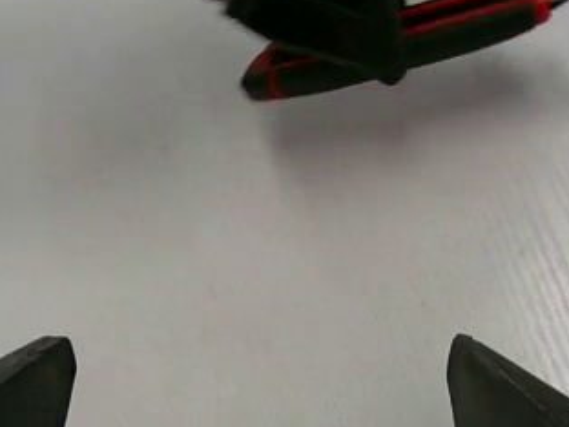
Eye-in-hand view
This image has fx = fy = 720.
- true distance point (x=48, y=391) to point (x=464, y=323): 24.9 cm
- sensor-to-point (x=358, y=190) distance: 39.2 cm
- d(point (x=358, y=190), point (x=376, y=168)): 1.6 cm
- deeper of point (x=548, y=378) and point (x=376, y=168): point (x=376, y=168)
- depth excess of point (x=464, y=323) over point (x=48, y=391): 21.1 cm
